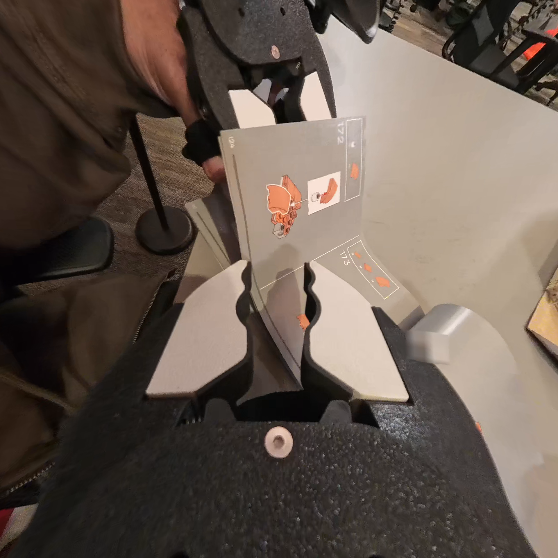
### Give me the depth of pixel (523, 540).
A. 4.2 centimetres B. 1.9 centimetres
A.

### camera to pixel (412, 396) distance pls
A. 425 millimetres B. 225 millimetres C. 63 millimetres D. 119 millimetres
C.

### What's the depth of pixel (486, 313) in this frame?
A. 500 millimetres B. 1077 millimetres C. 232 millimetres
C.

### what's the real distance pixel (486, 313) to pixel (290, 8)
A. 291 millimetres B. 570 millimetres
A.

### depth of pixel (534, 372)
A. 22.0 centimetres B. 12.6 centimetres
A.

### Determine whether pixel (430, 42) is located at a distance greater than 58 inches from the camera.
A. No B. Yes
B.

